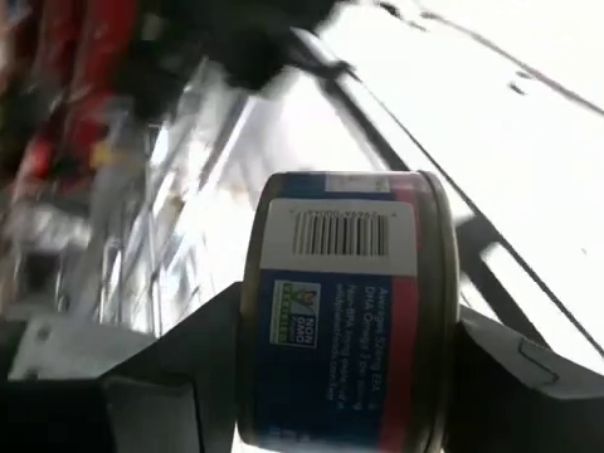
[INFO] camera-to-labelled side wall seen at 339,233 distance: 84 mm.
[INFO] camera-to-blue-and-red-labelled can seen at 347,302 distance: 78 mm.
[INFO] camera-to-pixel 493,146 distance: 2123 mm.
